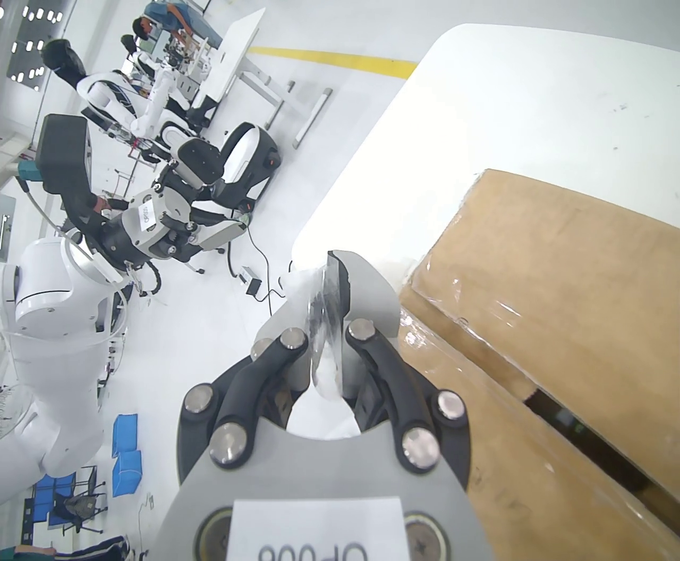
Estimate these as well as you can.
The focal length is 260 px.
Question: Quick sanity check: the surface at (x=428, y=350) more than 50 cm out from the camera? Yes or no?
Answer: No.

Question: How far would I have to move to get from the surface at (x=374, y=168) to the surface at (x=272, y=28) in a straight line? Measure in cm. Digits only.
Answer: 366.0

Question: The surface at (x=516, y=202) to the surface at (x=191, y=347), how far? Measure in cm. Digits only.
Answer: 273.6

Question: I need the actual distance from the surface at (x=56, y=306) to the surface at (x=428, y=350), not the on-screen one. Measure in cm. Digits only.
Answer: 36.4

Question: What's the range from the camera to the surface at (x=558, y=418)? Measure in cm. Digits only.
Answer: 13.5

